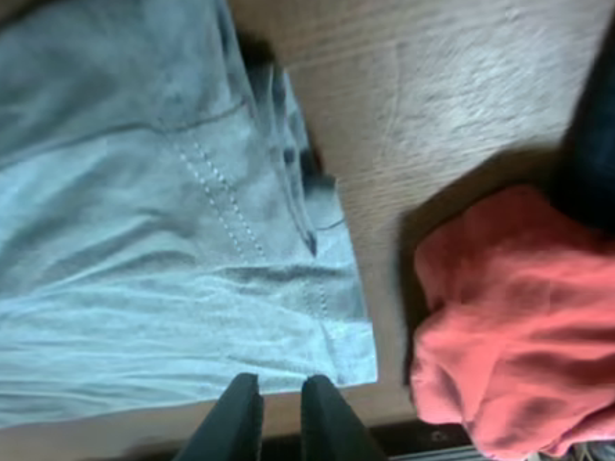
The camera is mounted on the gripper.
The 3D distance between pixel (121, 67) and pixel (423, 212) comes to 10.5 centimeters.
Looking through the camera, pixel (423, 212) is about 15.7 centimeters away.
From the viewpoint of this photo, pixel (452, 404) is 25.6 centimeters away.
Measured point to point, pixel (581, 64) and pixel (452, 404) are 19.6 centimeters apart.
